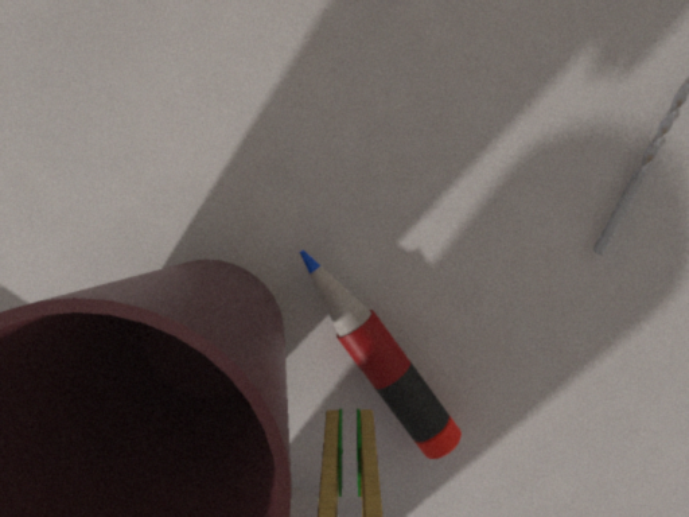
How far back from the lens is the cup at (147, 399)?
21.5 cm.
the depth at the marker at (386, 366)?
21.5 cm.
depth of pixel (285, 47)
21.0 cm.
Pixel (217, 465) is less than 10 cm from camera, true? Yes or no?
No.
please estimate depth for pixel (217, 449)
19.7 cm.
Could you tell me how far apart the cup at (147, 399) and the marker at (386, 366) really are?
9.1 cm.
